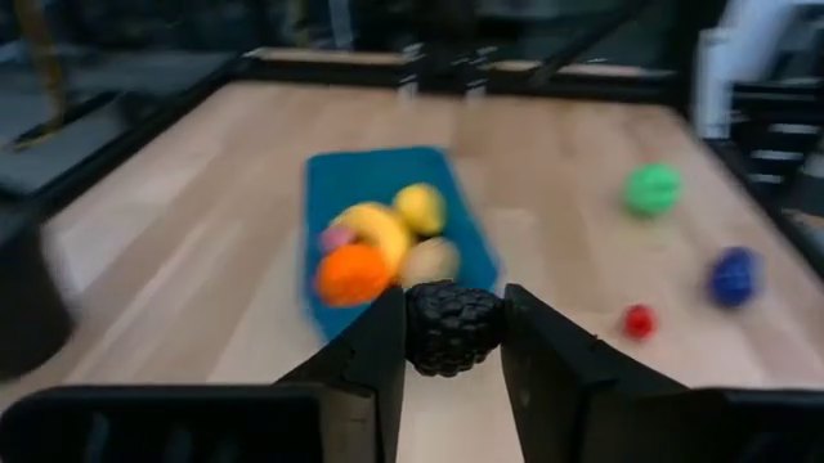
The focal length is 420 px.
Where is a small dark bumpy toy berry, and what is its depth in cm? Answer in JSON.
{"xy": [456, 314], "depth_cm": 9.5}
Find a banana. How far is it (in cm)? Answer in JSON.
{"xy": [374, 219], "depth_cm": 34.8}
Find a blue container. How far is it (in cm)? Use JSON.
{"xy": [350, 178], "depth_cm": 36.2}
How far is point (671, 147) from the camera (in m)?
0.533
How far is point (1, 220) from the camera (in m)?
0.259
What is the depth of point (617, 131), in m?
0.564
